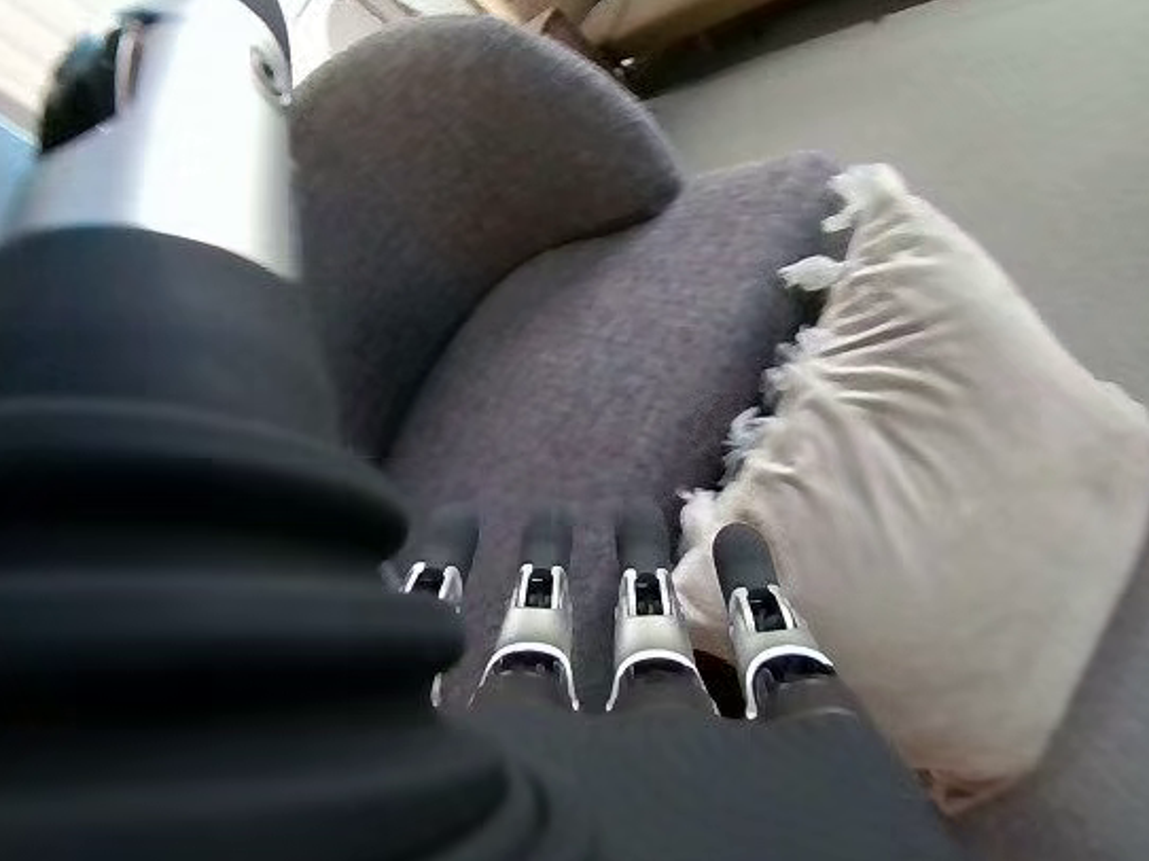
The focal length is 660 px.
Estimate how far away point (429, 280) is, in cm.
105.4
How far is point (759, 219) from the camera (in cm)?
65.2
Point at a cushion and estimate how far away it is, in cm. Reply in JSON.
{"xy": [950, 488], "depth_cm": 48.6}
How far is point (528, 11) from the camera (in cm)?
226.8
